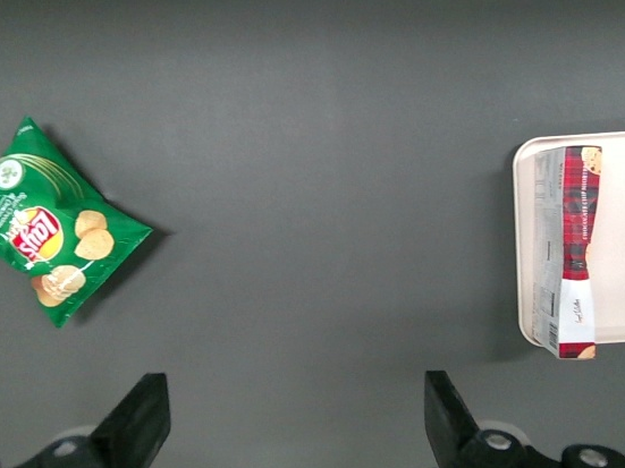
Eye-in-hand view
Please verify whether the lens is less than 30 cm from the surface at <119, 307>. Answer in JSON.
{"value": false}

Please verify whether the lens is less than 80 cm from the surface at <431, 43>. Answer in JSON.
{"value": true}

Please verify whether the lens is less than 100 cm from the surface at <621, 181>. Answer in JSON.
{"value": true}

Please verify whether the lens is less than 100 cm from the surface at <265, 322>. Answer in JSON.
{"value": true}

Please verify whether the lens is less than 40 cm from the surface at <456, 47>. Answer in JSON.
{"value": false}

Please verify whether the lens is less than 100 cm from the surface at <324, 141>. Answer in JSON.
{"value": true}

